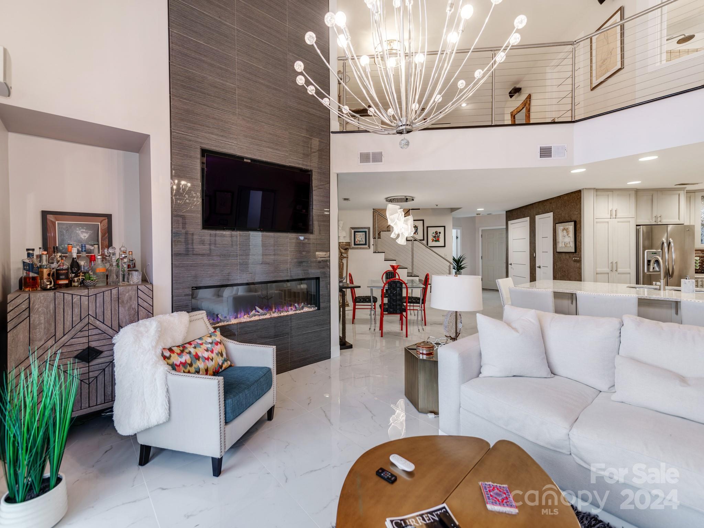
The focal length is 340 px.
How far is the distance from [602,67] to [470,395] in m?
5.50

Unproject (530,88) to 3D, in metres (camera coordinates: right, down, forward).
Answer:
(3.71, -3.64, 6.99)

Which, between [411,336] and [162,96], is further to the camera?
[411,336]

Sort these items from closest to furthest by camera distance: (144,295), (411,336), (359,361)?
(144,295) < (359,361) < (411,336)

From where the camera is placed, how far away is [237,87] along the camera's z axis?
3.27 meters

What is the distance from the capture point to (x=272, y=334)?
11.8 feet

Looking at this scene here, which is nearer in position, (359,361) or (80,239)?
(80,239)

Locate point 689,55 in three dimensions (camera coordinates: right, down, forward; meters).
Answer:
(3.95, -2.44, 3.94)

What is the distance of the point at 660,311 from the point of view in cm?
314

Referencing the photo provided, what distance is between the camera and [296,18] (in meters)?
3.74

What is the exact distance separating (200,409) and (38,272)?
1542 millimetres

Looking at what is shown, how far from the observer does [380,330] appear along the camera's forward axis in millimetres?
5566

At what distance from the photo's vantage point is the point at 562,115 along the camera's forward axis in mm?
5770

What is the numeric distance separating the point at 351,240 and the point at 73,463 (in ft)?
22.6

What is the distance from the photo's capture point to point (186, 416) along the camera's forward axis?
1.98m

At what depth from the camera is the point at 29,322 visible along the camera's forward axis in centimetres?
215

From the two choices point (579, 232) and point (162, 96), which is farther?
point (579, 232)

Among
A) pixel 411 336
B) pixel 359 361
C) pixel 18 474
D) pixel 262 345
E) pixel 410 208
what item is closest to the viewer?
pixel 18 474

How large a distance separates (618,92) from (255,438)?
20.2 ft

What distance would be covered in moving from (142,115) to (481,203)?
21.9 feet

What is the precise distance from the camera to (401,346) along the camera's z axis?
470 cm

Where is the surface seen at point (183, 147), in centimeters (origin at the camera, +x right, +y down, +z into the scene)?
(-147, -102, 295)

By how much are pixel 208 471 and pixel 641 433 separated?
227 centimetres
